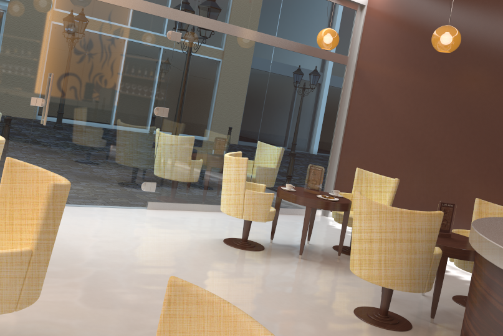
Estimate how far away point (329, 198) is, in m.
6.283
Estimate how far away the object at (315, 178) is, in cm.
654.0
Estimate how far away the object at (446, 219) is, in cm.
510.5
